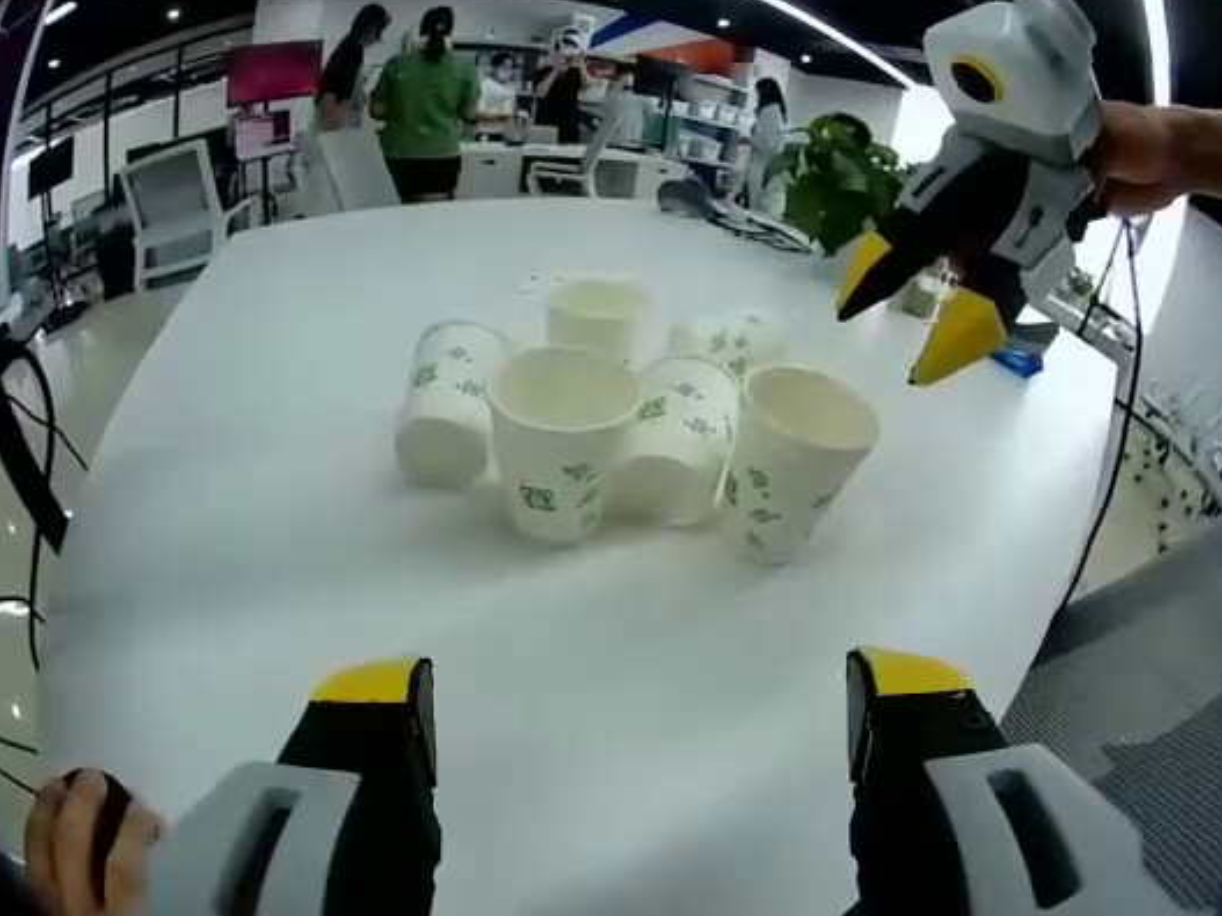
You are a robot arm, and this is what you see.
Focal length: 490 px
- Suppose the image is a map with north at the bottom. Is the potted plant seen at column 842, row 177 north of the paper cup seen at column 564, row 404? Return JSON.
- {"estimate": "no"}
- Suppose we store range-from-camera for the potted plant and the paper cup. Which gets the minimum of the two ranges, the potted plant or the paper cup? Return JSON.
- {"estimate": "the paper cup"}
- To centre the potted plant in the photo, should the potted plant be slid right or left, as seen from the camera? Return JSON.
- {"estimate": "left"}
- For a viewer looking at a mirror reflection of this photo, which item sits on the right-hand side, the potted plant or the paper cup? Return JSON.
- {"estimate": "the paper cup"}
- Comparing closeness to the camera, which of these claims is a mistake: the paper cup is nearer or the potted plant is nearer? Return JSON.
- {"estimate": "the potted plant is nearer"}
